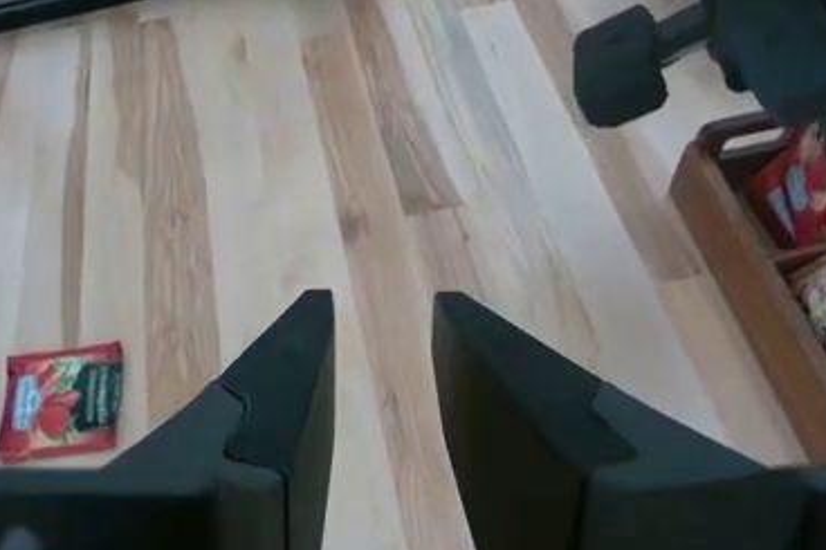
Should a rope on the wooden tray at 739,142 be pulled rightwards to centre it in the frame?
no

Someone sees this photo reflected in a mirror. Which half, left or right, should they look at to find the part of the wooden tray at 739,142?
left

